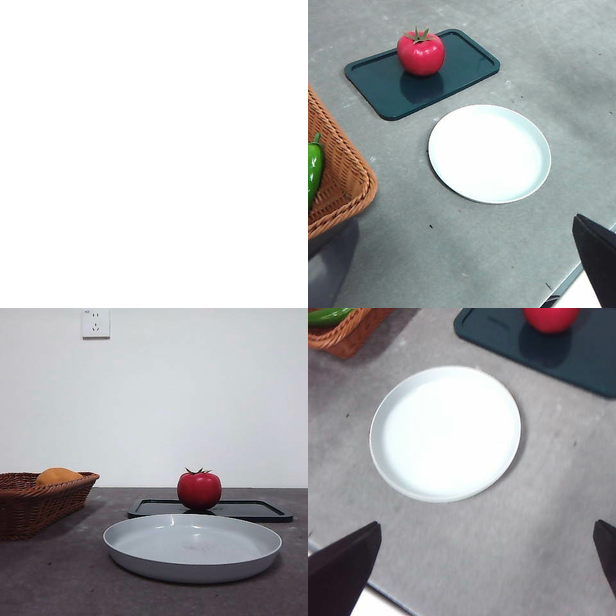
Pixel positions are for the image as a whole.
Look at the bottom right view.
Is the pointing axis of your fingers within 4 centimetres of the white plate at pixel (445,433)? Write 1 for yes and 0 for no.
0
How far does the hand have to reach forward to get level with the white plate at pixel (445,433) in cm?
25.1
